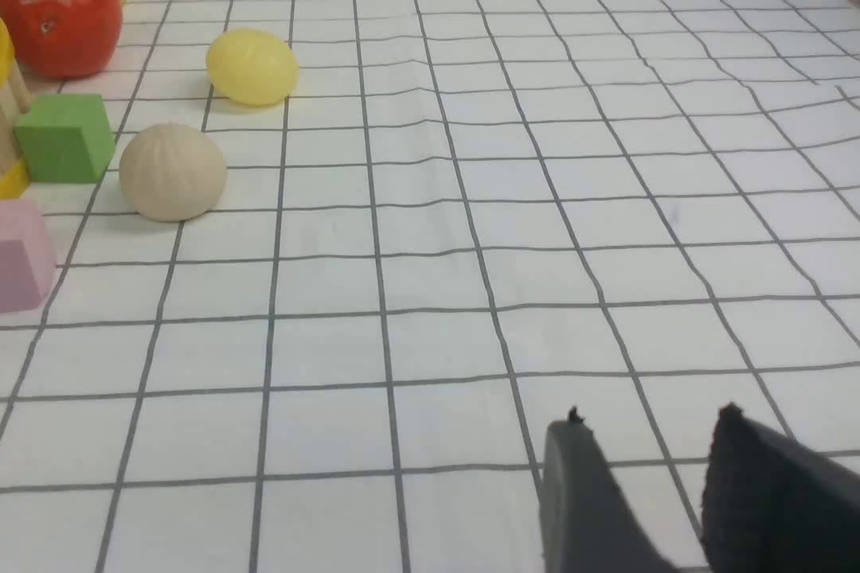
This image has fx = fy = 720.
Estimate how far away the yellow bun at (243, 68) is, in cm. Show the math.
Actual span ≈ 5.5 cm
Opposite edges: (206, 68), (299, 68)
Span in the image = 299 − 206 = 93 px
Depth = focal length × actual span / span in the image = 720 × 5.5 / 93 = 42.6 cm
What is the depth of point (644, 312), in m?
0.310
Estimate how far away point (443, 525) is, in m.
0.238
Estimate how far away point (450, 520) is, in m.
0.239
